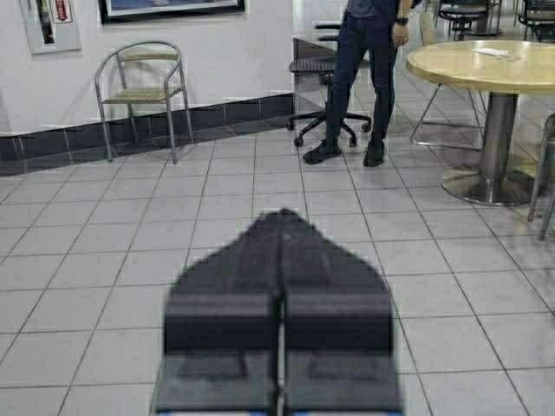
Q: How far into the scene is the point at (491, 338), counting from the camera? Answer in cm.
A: ~180.7 centimetres
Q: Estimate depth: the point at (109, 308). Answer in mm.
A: ~2014 millimetres
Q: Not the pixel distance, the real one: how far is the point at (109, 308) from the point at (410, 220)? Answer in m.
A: ~1.307 metres
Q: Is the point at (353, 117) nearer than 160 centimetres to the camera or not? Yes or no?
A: no
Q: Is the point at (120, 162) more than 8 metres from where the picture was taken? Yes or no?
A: no
